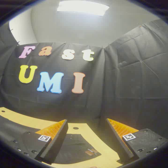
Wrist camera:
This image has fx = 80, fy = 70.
How far off is the desk @ (x=28, y=121) from whoever took this picture? Report lengths in inches. A rough figure will do. Write numbers in words.
twenty-one inches

Report the depth value at the point at (x=86, y=39). Report lengths in inches. A rough figure will do. Write numbers in words.
sixty-four inches

Report the depth value at the point at (x=90, y=101). Report lengths in inches. A rough figure will do. Write numbers in words.
forty-three inches

Would the point at (x=62, y=63) be more than 20 inches from the camera in this shot? Write 1 for yes and 0 for no.
1

Please determine how far apart the point at (x=62, y=63) and the point at (x=122, y=105) are. Report lengths in inches. A rough figure will do. Write numbers in words.
forty-two inches

Is the point at (x=65, y=80) nearer to the camera than the point at (x=122, y=105), or the other way round?
the point at (x=122, y=105)

